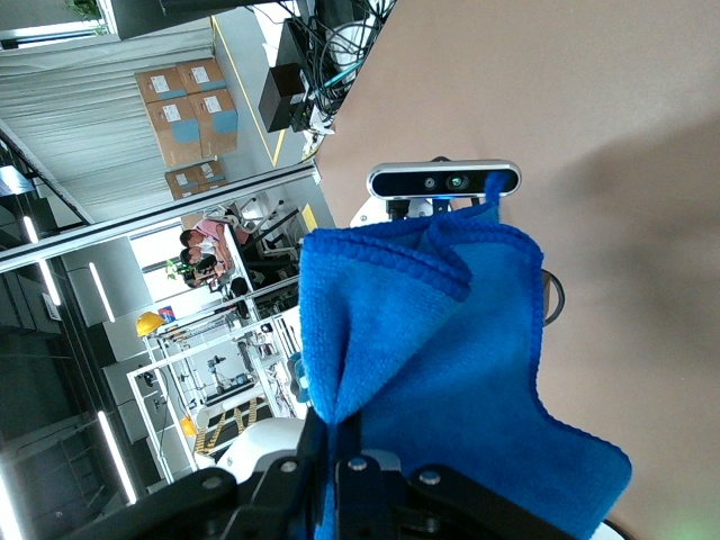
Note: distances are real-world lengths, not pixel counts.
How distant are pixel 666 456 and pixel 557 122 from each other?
46.0cm

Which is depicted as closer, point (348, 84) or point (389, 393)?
point (389, 393)

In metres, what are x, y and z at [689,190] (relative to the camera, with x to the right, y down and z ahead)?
(0.332, -0.083, 0.438)

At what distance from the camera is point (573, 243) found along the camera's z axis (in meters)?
0.592

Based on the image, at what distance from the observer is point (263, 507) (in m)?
0.093

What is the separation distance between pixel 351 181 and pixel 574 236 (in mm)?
729

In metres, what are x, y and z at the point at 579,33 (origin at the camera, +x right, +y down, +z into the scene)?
(0.245, -0.269, 0.487)

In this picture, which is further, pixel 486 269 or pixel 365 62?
pixel 365 62

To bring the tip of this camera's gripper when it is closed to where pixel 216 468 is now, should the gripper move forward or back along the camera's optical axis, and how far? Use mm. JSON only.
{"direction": "back", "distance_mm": 50}

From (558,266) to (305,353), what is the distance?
22.40 inches

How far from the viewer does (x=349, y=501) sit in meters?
0.097

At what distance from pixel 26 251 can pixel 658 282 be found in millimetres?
1577

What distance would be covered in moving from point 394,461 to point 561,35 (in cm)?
55.1

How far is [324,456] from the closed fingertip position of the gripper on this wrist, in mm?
27

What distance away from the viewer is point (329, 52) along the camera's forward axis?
41.35 inches

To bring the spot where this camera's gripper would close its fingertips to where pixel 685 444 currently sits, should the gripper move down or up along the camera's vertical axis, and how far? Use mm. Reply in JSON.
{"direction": "down", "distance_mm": 155}

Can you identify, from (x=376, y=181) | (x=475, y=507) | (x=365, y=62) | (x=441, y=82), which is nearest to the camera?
(x=475, y=507)

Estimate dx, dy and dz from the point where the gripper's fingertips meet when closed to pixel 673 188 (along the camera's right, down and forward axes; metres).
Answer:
(0.336, -0.147, 0.288)

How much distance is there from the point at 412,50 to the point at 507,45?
0.761 ft

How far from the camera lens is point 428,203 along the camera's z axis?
35.7 cm

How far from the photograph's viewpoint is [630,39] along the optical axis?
0.442 metres

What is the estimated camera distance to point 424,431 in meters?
0.153

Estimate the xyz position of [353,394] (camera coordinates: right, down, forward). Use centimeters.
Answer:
(-0.3, 4.0, 14.2)

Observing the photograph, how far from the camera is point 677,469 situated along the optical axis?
55.7cm

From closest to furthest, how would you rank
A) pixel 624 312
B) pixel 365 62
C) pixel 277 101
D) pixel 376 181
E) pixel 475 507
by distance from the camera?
pixel 475 507 < pixel 376 181 < pixel 624 312 < pixel 365 62 < pixel 277 101

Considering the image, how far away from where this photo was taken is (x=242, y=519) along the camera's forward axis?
89mm

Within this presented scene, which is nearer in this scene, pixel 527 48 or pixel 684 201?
pixel 684 201
